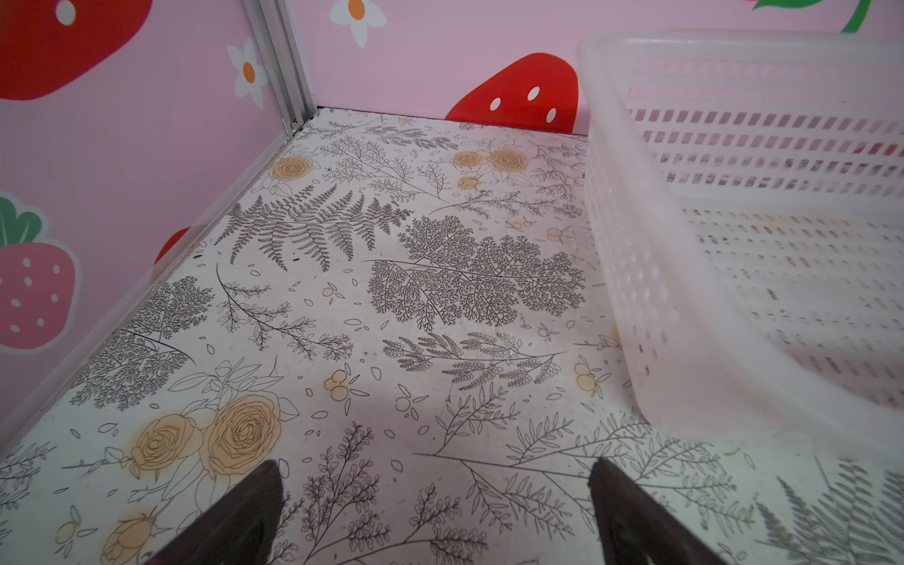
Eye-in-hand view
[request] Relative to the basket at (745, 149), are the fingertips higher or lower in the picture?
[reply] Lower.
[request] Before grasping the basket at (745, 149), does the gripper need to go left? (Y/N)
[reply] N.
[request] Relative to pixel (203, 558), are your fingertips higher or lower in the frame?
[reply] Higher.
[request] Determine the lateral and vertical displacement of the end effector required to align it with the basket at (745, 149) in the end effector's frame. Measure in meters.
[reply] Right by 0.247 meters; up by 0.073 meters.
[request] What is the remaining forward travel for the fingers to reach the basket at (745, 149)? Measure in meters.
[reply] 0.208 meters.
